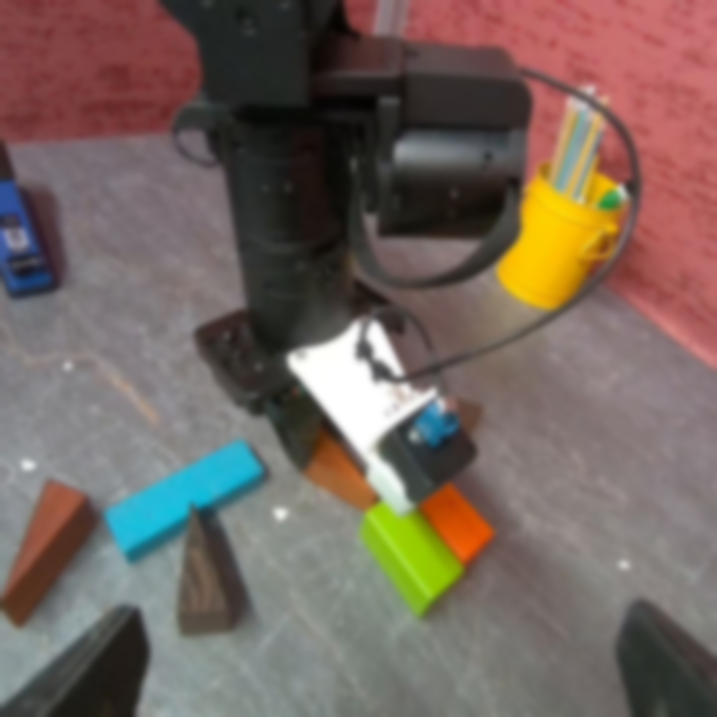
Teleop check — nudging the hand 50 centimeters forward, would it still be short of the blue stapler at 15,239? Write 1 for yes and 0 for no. 0
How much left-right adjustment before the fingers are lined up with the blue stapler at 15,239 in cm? Roughly 28.5 centimeters to the left.
